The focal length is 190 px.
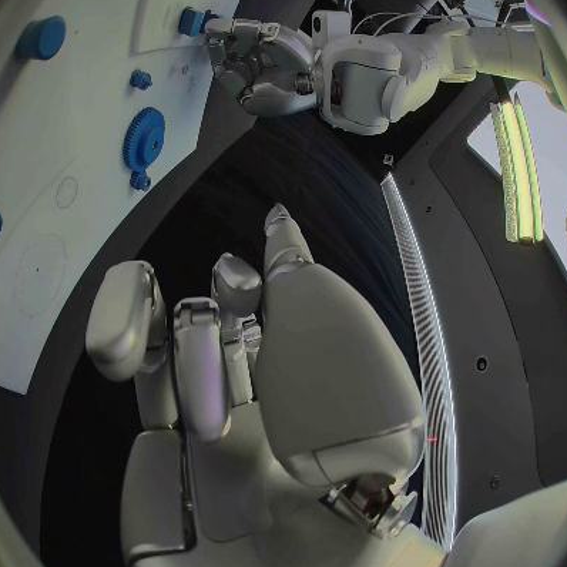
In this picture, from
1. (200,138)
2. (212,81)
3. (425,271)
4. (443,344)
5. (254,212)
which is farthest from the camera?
(425,271)

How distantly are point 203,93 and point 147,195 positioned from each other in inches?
6.25

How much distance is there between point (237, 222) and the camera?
2.590 ft

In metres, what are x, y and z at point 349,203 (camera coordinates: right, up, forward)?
(0.579, 0.565, 1.575)

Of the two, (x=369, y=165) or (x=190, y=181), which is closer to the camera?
(x=190, y=181)

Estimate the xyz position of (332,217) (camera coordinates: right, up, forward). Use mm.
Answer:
(344, 372, 1296)

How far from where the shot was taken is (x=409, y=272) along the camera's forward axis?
1.711m

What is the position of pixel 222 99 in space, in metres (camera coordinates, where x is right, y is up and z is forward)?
(-0.124, 0.304, 0.316)

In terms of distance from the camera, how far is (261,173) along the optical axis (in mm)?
1022

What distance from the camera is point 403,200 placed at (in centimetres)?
212.0

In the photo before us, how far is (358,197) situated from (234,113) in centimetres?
163.9

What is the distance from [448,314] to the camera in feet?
4.026

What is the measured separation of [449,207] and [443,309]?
2.925 feet

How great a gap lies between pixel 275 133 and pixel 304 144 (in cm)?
33.2

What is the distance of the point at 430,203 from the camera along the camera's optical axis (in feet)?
5.614

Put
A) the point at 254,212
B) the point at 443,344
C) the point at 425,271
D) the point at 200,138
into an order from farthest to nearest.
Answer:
1. the point at 425,271
2. the point at 443,344
3. the point at 254,212
4. the point at 200,138

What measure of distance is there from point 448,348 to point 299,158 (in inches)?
65.06

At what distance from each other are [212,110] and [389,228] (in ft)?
7.201

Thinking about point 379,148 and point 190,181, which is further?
point 379,148

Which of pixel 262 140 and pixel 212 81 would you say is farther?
pixel 262 140

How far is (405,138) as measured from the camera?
2.214 metres

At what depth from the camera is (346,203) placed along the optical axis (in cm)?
154.0

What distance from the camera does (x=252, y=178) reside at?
0.961 m
